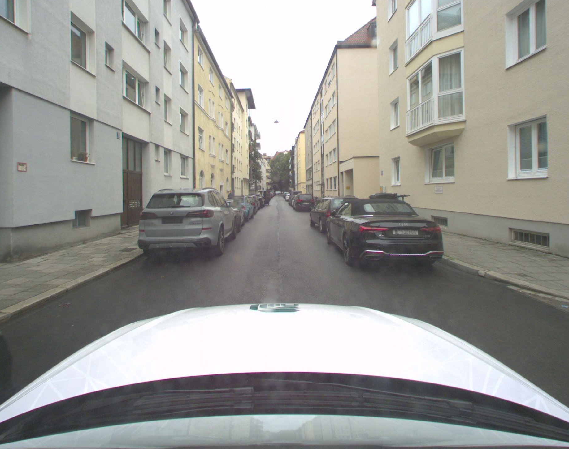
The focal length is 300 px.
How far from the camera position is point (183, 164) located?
18956 mm

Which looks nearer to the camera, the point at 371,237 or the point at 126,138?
the point at 371,237

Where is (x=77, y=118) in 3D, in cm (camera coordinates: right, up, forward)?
(-626, 315, 844)

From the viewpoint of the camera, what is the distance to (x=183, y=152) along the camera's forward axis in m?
17.9

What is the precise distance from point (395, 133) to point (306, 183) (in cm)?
4645

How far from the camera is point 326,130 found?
3401 cm

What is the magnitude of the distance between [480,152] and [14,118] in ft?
38.9

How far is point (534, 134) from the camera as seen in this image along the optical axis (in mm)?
7159

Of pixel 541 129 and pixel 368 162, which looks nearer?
pixel 541 129

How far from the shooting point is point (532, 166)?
7201mm

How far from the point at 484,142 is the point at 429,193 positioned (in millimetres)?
3368

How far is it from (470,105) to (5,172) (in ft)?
40.3

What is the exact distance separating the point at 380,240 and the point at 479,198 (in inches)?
200

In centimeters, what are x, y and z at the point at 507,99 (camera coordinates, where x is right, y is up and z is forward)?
(563, 316, 758)

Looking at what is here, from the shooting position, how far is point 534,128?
7128mm

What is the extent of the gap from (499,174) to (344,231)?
183 inches

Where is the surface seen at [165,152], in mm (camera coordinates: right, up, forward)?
(-6577, 3937, 15880)

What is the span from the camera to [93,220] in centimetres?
925

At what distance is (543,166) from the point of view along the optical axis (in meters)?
6.95

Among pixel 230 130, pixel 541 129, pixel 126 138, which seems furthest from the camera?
pixel 230 130

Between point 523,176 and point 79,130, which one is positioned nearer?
point 523,176

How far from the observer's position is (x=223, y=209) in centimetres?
855

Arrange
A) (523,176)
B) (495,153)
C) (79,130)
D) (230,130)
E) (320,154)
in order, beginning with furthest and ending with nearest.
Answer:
(320,154) → (230,130) → (79,130) → (495,153) → (523,176)
